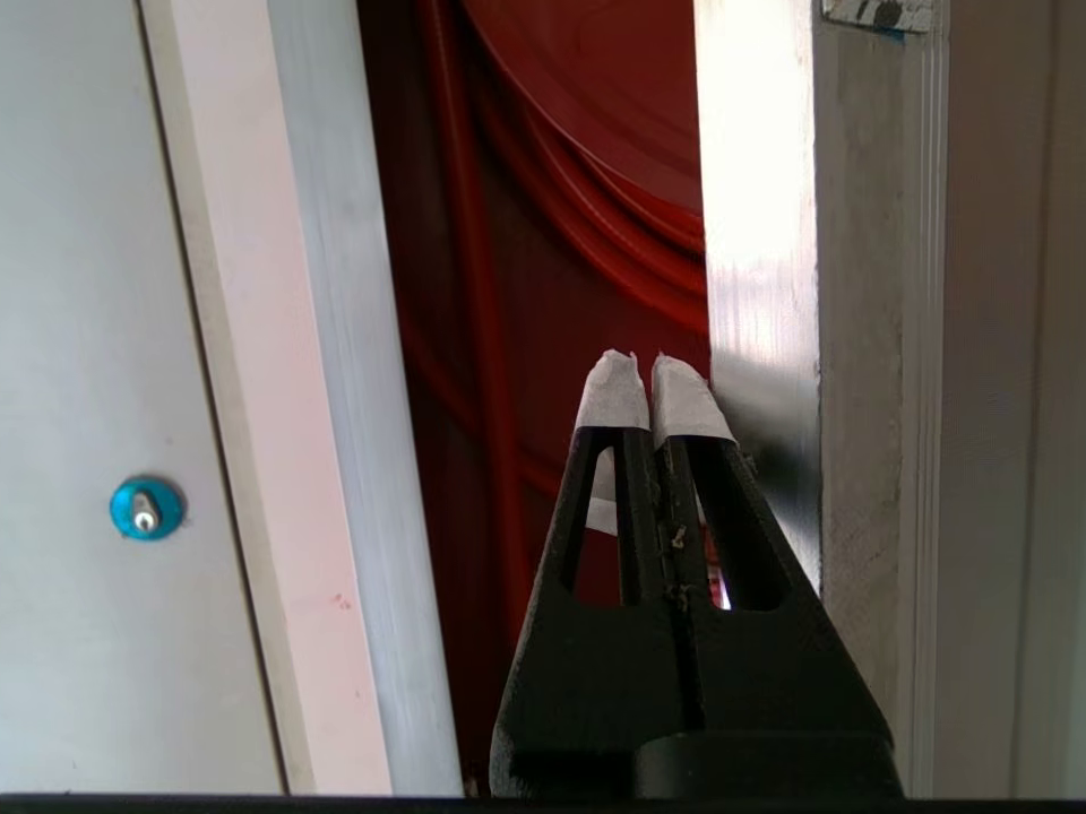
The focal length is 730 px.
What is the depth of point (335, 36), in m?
0.31
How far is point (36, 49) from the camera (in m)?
0.49
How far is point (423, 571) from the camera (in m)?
0.36
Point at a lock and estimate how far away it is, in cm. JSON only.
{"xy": [145, 507], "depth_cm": 53.9}
